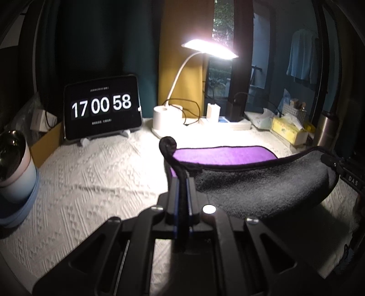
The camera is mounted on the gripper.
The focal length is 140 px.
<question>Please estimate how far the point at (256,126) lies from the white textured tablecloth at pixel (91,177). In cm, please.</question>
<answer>Around 51.6 centimetres.</answer>
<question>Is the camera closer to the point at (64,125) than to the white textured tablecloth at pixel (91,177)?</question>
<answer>no</answer>
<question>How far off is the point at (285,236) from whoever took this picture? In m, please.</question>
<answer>The camera is 0.098 metres from the point at (285,236).</answer>
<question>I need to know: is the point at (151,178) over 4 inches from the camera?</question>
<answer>yes</answer>
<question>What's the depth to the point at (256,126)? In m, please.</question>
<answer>It's roughly 0.452 metres from the lens.</answer>
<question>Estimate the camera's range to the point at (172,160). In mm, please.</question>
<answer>Looks like 135 millimetres.</answer>
